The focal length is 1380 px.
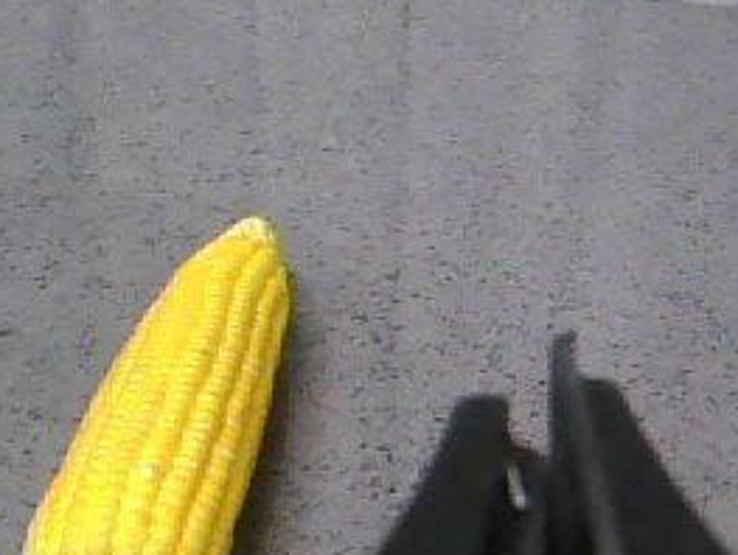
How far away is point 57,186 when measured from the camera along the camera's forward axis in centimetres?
57.9

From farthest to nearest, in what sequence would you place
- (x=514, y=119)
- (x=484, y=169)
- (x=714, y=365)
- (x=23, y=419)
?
(x=514, y=119), (x=484, y=169), (x=714, y=365), (x=23, y=419)

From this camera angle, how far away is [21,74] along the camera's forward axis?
65.9cm

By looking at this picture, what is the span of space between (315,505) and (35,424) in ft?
0.315

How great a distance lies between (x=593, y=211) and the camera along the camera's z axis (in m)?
0.575

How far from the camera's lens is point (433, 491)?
9.6 centimetres

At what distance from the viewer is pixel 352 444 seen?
0.456 meters

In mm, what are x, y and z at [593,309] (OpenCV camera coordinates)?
(84, 12, 517)

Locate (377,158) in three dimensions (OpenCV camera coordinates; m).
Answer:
(0.003, -0.052, 0.605)

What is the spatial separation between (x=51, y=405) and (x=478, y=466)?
38.7 centimetres

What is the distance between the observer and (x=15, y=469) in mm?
445

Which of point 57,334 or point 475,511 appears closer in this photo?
point 475,511

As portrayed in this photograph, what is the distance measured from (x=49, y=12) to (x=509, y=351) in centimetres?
34.5

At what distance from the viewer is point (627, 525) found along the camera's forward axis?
90mm

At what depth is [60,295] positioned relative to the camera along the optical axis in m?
0.518

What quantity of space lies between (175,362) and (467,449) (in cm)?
31.6

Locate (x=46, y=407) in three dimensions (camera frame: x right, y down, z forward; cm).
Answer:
(-10.2, 4.1, 46.8)

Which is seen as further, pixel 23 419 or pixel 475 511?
pixel 23 419

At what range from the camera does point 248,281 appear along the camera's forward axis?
45.3 centimetres

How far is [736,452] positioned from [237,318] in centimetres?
16.9

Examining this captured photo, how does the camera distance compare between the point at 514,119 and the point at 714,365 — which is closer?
the point at 714,365

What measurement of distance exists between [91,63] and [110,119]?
56 millimetres

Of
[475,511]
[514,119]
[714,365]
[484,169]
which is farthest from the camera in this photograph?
[514,119]
